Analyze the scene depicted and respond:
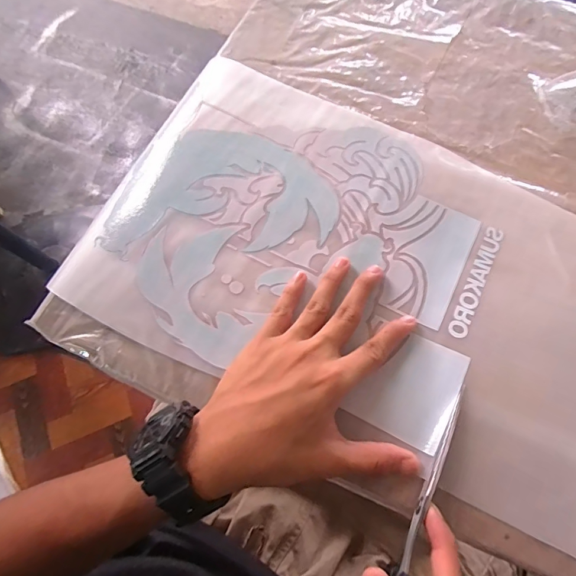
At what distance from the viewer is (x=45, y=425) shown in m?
1.074

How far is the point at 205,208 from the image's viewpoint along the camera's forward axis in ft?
1.112

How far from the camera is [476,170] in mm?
332

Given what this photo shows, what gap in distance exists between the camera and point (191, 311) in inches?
12.09

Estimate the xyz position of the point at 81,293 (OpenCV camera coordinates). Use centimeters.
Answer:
(-16.4, 0.4, 32.2)

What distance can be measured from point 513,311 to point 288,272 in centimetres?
18.2

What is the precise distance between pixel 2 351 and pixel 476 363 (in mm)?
1292

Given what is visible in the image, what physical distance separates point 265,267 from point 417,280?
4.94 inches

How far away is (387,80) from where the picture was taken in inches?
14.95

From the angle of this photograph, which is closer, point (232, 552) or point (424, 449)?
point (424, 449)

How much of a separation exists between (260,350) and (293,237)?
106 mm

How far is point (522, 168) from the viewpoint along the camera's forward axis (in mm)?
335

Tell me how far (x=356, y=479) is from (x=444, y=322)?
0.131 meters

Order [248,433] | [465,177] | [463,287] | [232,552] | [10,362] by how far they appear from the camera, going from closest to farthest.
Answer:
[248,433]
[463,287]
[465,177]
[232,552]
[10,362]

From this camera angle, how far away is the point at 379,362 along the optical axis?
0.271 meters

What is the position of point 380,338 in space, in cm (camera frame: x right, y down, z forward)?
(6.9, 3.7, 27.7)

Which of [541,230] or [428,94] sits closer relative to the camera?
[541,230]

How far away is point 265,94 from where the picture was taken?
0.378 meters

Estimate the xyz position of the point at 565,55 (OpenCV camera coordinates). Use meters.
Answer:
(0.297, -0.249, 0.379)

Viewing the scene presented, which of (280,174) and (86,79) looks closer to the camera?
(280,174)

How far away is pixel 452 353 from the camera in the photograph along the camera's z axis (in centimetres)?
27.9

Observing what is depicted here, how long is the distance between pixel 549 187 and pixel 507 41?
7.41 inches

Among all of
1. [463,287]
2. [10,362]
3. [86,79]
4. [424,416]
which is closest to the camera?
[424,416]
